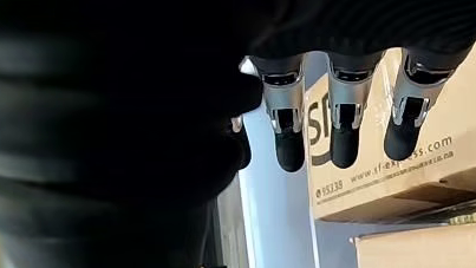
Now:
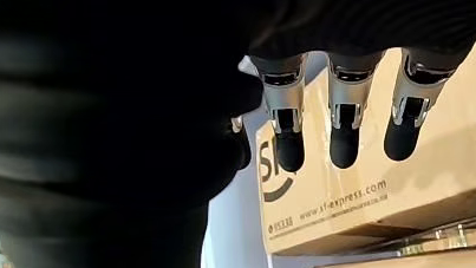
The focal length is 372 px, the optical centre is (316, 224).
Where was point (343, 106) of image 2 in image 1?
on the gripper
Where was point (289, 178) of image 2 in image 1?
hidden
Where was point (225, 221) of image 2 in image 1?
[270, 186]
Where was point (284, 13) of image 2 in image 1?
on the gripper
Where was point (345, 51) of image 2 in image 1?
on the gripper
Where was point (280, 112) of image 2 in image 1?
on the gripper
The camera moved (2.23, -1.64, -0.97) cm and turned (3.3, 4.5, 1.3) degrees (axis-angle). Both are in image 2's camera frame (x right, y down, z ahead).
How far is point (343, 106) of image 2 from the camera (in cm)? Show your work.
In image 1: it moves with the camera, so can't triangulate
Estimated depth ≈ 15.0 cm
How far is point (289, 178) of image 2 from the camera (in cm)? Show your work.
In image 1: hidden, so can't triangulate
Estimated depth ≈ 40.5 cm
